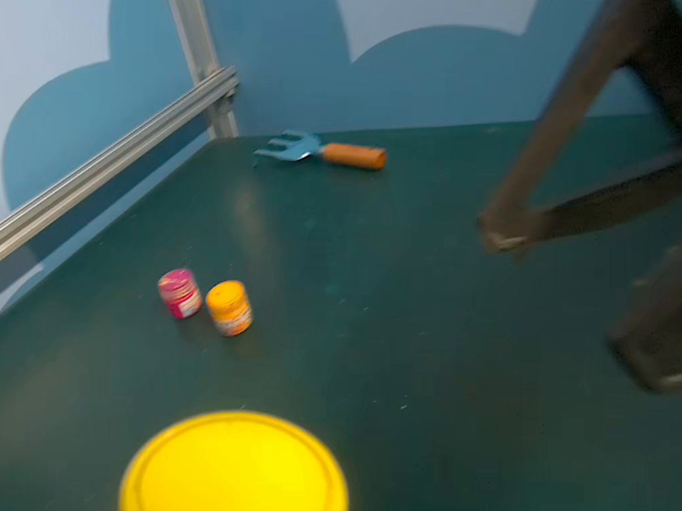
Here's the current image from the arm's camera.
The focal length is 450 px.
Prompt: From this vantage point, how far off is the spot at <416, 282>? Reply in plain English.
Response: I'd estimate 15.6 in.

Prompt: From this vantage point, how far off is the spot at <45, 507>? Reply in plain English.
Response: I'd estimate 10.2 in.

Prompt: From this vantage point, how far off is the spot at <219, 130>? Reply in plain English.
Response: I'd estimate 29.4 in.

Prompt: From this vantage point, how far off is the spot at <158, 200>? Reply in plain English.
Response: I'd estimate 23.5 in.

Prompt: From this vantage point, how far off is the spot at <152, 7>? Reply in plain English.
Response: I'd estimate 24.3 in.

